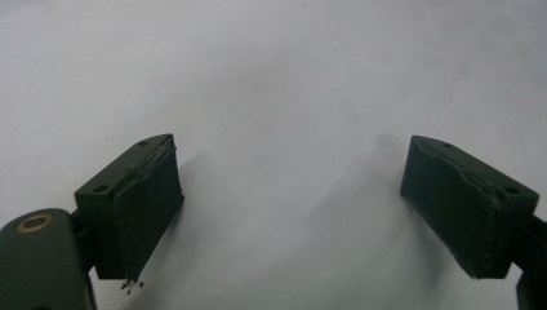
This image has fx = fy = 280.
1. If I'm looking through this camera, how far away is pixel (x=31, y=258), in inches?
2.0 in.
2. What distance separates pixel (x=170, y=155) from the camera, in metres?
0.085 m.
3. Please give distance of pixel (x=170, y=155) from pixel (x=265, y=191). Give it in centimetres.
3.6 cm.
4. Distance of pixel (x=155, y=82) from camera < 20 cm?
Yes.
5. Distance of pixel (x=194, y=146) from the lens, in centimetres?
11.0 cm.
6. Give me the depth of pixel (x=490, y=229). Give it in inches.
2.4 in.
